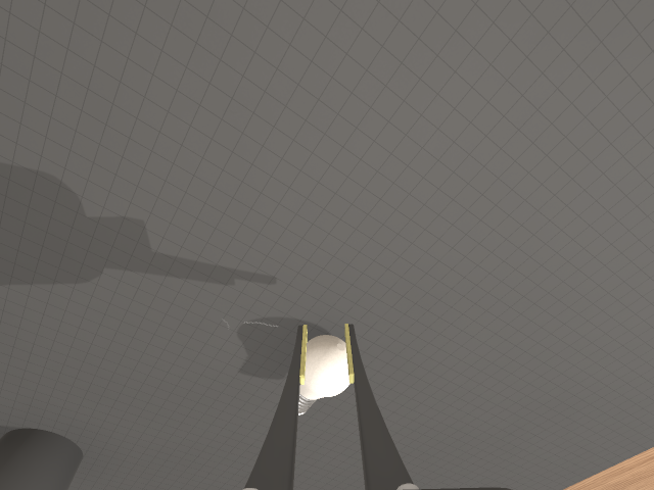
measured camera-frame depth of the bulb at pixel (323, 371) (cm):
16
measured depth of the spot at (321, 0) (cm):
11
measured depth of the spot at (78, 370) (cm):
19
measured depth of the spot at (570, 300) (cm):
17
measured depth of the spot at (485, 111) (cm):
12
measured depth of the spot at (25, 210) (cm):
14
